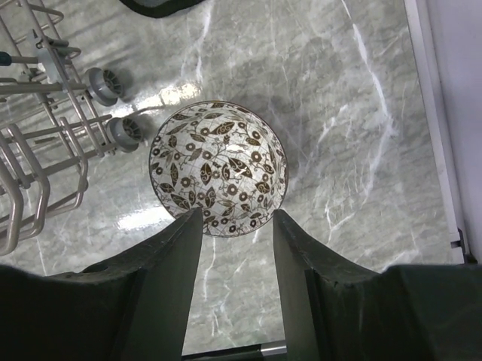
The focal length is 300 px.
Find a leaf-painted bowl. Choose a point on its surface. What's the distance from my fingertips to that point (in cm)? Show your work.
Where the fingertips would meet: pixel (236, 215), depth ≈ 14.9 cm
Leaf-painted bowl: pixel (218, 158), depth ≈ 29.0 cm
Forward = object depth - fingertip depth = 29.0 - 14.9 = 14.1 cm
Right of the fingertips ≈ -2.2 cm
Down from the fingertips ≈ -3.9 cm
Total distance = √(forward² + right² + down²) = √(14.1² + (-2.2)² + (-3.9)²) = 14.8 cm
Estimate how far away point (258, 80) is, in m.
0.271
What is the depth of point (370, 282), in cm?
3.8
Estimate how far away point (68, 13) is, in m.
0.277
